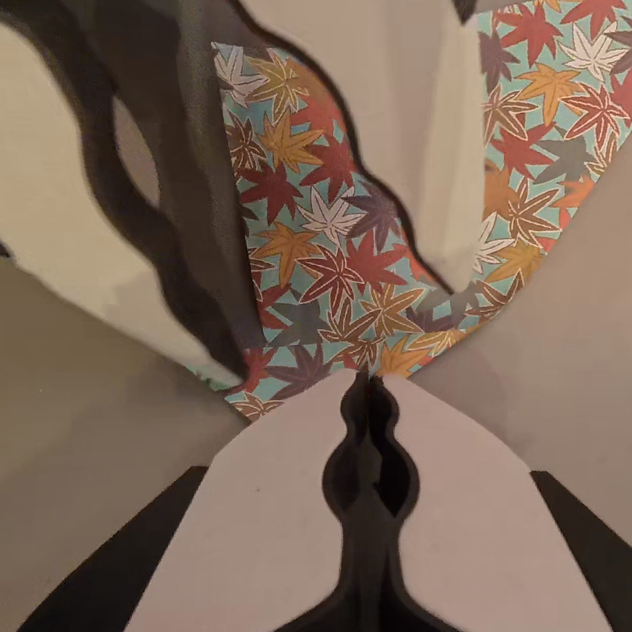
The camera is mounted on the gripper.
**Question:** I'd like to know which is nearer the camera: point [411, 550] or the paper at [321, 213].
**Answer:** Point [411, 550]

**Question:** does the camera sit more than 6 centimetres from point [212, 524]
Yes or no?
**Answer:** Yes

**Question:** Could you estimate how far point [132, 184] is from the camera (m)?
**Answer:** 0.121 metres

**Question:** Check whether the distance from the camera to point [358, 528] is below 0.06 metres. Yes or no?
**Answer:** No

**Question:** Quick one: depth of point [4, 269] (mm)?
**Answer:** 165 millimetres

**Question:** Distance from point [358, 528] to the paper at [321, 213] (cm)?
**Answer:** 8.9 centimetres

